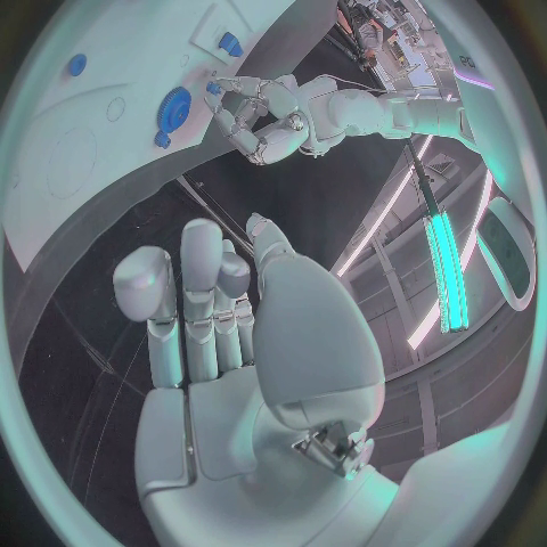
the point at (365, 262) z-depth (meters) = 2.5
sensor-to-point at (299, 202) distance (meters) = 1.0
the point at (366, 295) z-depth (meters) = 2.4
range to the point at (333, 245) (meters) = 1.2
